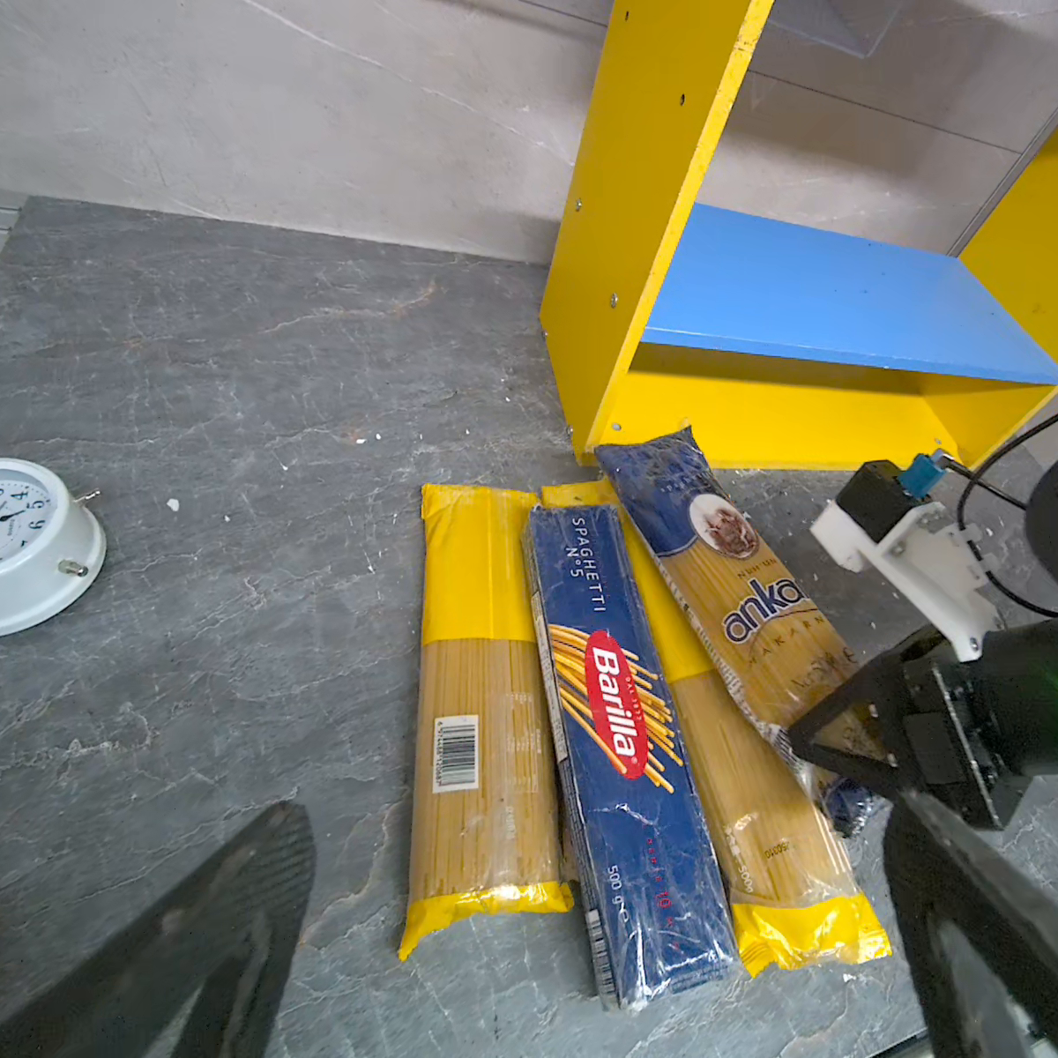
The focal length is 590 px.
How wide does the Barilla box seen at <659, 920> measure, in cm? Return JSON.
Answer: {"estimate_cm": 7.3}
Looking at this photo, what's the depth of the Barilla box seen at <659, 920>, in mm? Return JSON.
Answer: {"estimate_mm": 290}
